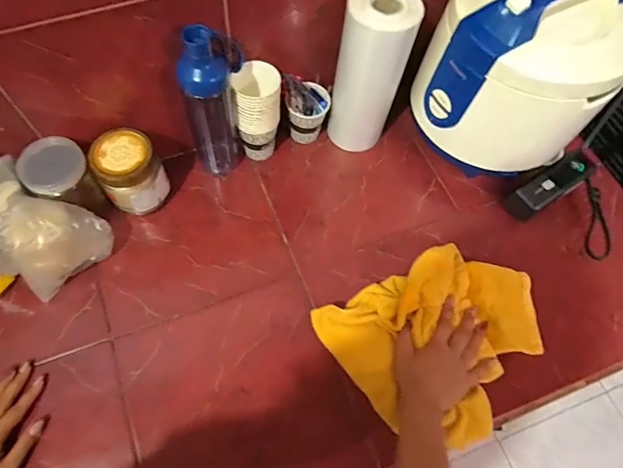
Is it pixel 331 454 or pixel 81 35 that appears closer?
pixel 81 35

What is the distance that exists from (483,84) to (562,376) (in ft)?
1.448

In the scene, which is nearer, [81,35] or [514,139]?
[81,35]

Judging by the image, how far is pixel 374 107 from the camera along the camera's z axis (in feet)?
2.210

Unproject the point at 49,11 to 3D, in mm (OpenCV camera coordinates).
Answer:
(-296, -251, 455)

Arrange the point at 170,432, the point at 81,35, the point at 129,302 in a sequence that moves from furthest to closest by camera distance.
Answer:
the point at 129,302, the point at 170,432, the point at 81,35

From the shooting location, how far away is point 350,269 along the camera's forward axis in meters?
0.680

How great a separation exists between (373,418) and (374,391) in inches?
1.54

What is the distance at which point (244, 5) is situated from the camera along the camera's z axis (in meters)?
0.571

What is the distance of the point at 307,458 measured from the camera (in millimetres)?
565

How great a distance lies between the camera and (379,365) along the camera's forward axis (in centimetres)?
59.8

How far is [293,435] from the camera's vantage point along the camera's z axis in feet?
1.881

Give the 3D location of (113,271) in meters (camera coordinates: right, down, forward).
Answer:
(-0.314, 0.060, 0.644)

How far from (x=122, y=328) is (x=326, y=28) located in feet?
1.809

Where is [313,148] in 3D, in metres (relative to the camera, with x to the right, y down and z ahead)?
(0.001, -0.157, 0.776)

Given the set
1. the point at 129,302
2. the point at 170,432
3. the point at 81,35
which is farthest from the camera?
the point at 129,302

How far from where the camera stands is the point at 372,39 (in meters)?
0.582

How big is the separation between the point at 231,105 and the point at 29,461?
552 mm

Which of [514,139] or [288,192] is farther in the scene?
[288,192]

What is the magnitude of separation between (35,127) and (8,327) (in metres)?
0.299

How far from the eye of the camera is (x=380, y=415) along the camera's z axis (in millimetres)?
581

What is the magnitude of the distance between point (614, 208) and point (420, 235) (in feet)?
1.180

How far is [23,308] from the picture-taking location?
610 millimetres
